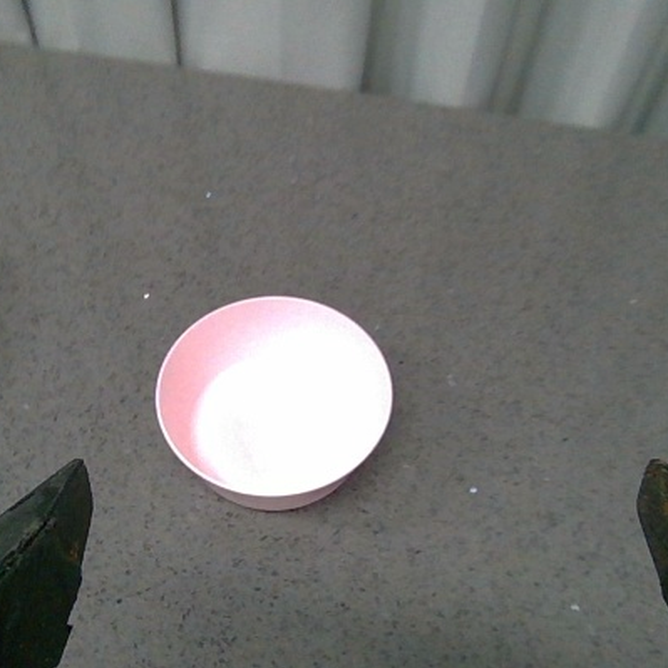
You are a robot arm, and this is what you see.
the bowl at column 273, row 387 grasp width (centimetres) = 11.8
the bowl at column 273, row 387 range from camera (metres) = 0.394
